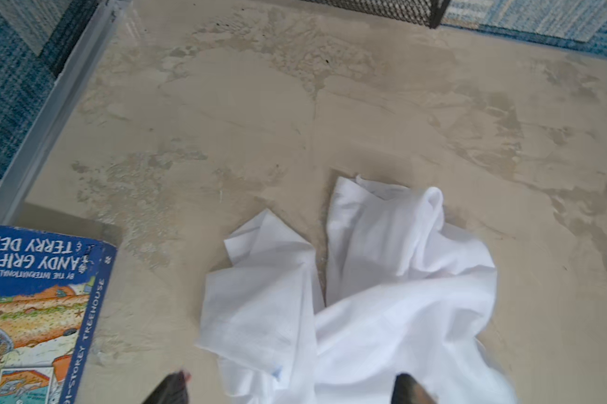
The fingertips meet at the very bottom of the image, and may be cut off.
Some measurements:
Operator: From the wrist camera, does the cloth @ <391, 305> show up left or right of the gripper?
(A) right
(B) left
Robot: A
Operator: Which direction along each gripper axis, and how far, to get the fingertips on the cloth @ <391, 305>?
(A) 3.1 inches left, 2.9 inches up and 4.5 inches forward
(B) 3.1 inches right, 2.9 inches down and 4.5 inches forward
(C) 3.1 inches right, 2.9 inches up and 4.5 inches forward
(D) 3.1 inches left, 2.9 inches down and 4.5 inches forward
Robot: B
